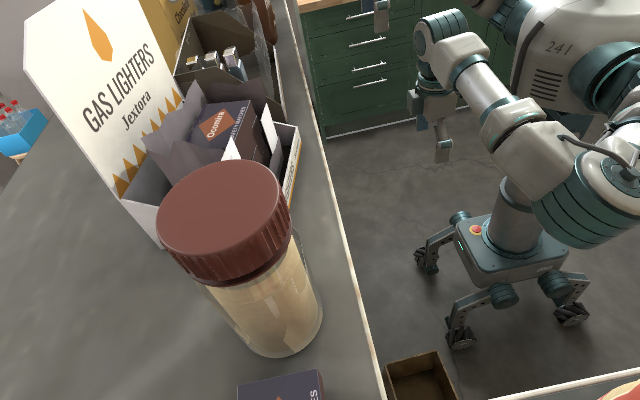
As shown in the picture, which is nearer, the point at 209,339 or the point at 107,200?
the point at 209,339

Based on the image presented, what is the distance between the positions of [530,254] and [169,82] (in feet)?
4.177

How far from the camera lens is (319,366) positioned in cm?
19.4

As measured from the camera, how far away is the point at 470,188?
195.4 cm

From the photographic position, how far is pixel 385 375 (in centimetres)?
123.8

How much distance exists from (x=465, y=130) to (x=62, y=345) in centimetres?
239.3

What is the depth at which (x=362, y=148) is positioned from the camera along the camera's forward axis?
2.325 m

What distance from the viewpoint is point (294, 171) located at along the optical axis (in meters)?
0.294

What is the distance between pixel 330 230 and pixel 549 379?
1.481 m

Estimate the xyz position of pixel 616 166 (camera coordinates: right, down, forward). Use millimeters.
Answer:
(322, -36, 383)

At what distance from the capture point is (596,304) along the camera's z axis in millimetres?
1444

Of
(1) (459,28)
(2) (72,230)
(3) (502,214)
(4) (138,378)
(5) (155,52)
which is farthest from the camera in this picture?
(3) (502,214)

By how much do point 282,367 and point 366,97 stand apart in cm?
215.3

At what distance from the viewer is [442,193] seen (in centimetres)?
196.2

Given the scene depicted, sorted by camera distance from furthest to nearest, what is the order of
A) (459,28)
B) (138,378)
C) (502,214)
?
1. (502,214)
2. (459,28)
3. (138,378)

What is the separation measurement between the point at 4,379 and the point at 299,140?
26.1cm

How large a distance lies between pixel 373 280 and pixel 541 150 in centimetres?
134.7

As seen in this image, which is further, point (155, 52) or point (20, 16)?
point (20, 16)

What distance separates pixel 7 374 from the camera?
22.1 cm

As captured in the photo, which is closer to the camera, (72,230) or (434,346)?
(72,230)

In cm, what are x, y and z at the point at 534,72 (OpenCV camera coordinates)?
(45.0, -26.8, 74.0)

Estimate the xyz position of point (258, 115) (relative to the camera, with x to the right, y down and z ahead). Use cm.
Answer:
(-5.0, -6.8, 28.5)

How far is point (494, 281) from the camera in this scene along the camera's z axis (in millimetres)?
1242
